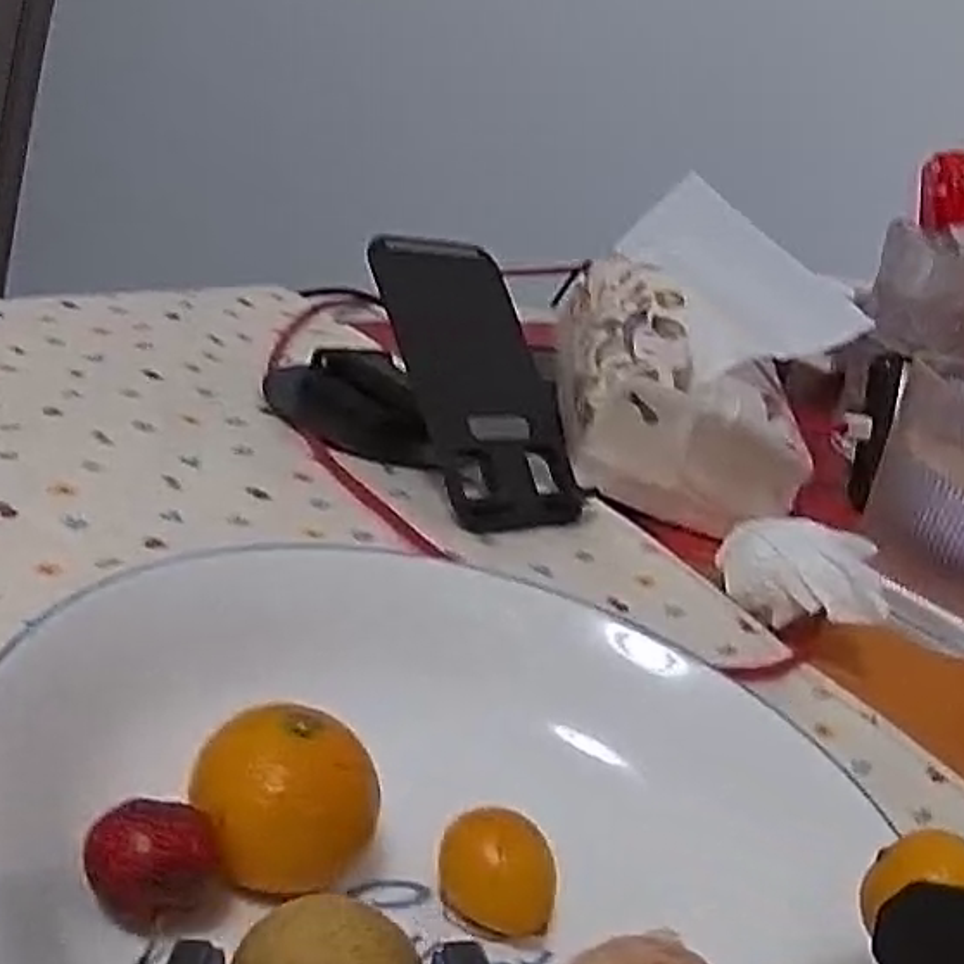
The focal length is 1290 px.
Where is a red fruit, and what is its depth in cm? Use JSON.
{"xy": [151, 857], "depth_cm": 23.6}
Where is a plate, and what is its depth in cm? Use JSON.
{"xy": [688, 811], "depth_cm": 30.6}
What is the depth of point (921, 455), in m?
0.45
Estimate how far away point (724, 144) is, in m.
0.94
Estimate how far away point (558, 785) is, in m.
0.31
